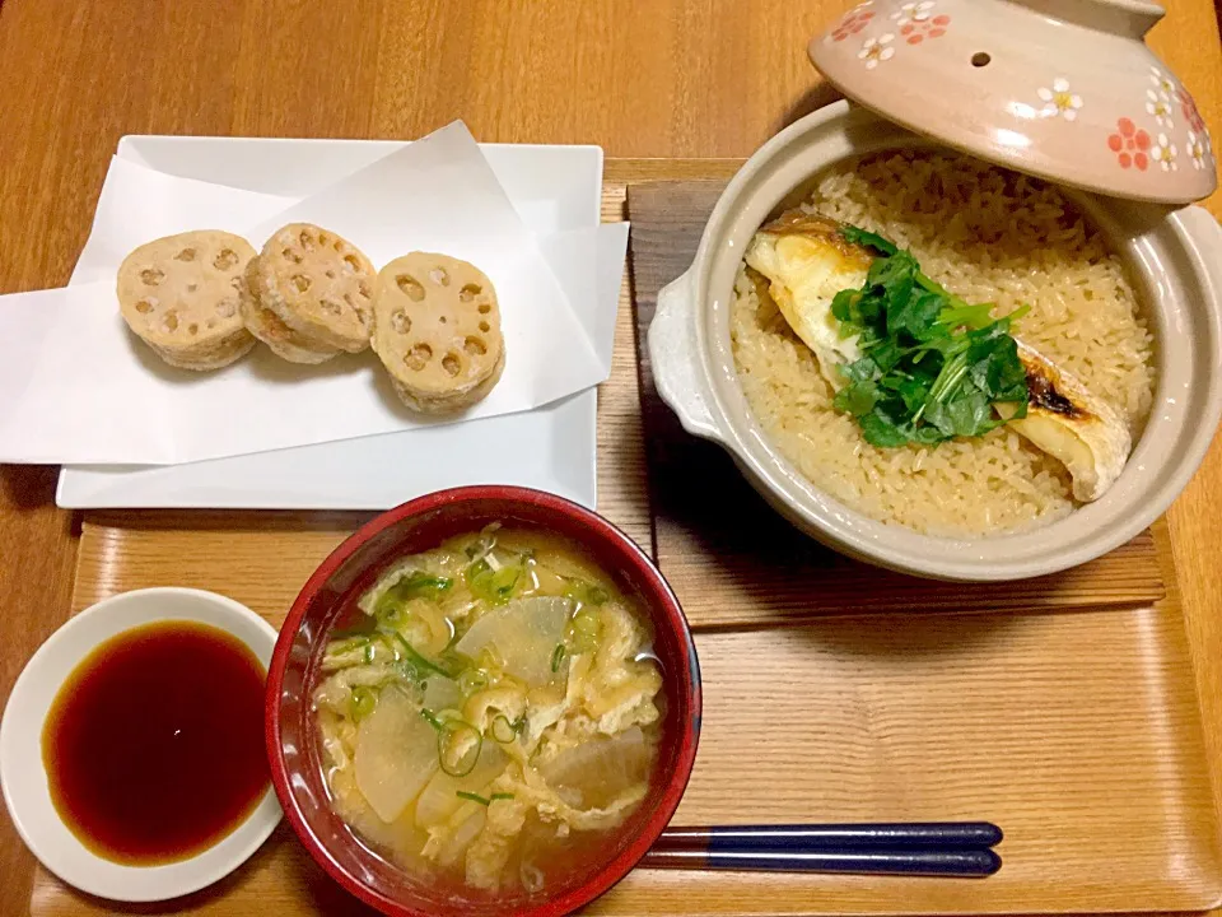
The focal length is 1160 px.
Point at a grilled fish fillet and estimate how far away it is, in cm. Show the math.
Pixel: (845, 264)
Edges: (750, 245), (1124, 462)
Span in the image = sqrt((1124 - 750)^2 + (462 - 245)^2) = 432 px
True span ≈ 12.2 cm
Depth = focal length * true span / span in the image = 1160 * 12.2 / 432 = 32.8 cm
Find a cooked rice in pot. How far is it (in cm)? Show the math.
Pixel: (971, 265)
Edges: (822, 487), (1074, 208)
Span in the image = sqrt((1074 - 822)^2 + (487 - 208)^2) = 376 px
True span ≈ 10.9 cm
Depth = focal length * true span / span in the image = 1160 * 10.9 / 376 = 33.6 cm
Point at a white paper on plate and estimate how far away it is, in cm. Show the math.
Pixel: (413, 448)
Edges: (61, 502), (611, 341)
Span in the image = sqrt((611 - 61)^2 + (502 - 341)^2) = 573 px
True span ≈ 17.3 cm
Depth = focal length * true span / span in the image = 1160 * 17.3 / 573 = 35.0 cm
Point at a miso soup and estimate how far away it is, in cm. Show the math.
Pixel: (491, 712)
Edges: (438, 880), (547, 534)
Span in the image = sqrt((547 - 438)^2 + (880 - 534)^2) = 363 px
True span ≈ 9.4 cm
Depth = focal length * true span / span in the image = 1160 * 9.4 / 363 = 30.0 cm
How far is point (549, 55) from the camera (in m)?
0.395
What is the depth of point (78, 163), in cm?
38.8
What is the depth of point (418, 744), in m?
0.296
